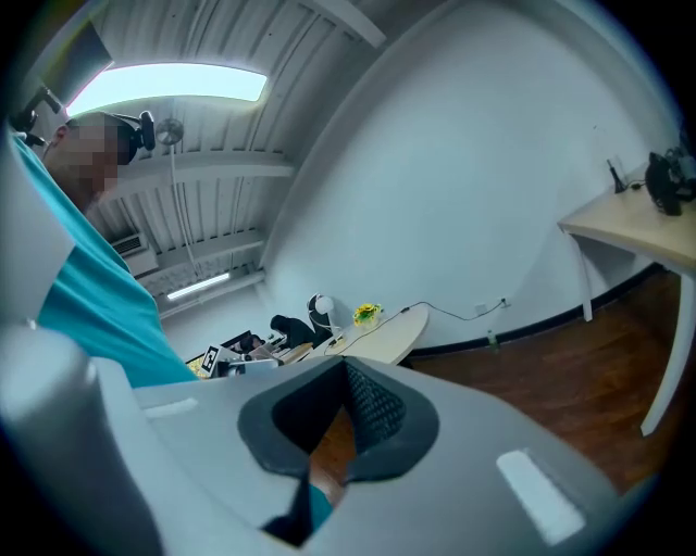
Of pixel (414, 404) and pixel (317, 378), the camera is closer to pixel (414, 404).
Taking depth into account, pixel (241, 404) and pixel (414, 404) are 7.1cm apart.
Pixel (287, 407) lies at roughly 5.7cm from the camera.
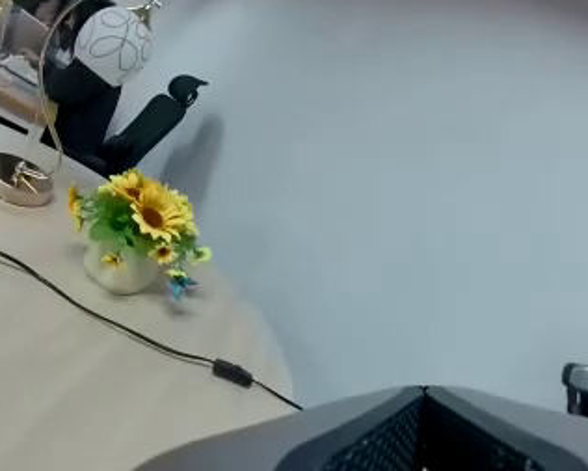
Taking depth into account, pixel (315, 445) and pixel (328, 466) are 0.7cm apart.
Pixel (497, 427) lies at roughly 5.4cm from the camera.
